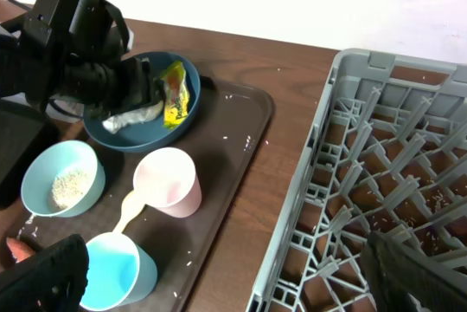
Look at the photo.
how far to the yellow wrapper from the fingertips
Give it in mm. Digits only.
426
How far would my fingertips travel in a straight line to get to the light blue cup at x=71, y=154? Give it in mm. Digits only.
424
